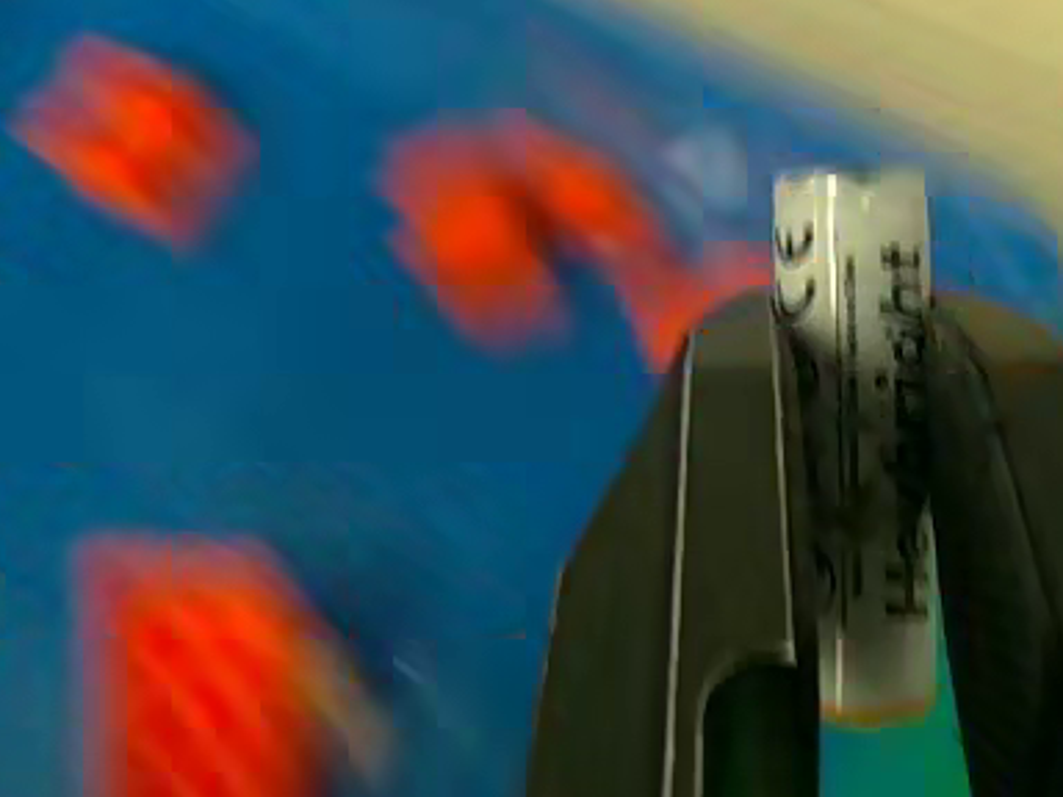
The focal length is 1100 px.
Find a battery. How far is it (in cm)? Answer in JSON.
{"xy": [856, 410], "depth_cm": 8.9}
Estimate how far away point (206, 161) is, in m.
0.232
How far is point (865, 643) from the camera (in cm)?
8.9
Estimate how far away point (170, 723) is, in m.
0.184
